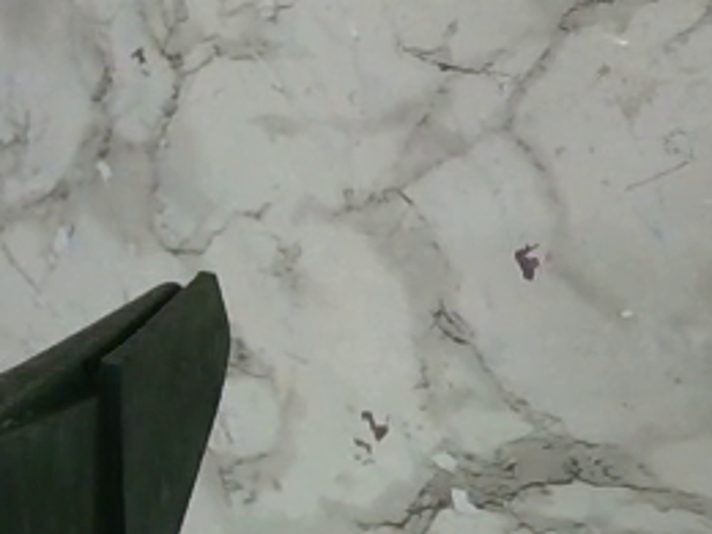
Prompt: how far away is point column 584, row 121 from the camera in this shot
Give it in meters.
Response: 0.244 m

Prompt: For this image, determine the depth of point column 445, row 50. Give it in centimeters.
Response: 26.7 cm

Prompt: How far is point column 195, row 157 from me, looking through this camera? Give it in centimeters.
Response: 34.5 cm

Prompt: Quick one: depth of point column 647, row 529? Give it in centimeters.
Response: 26.2 cm

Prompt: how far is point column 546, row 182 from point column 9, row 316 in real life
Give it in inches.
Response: 10.4 in

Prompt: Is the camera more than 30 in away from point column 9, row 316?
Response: No

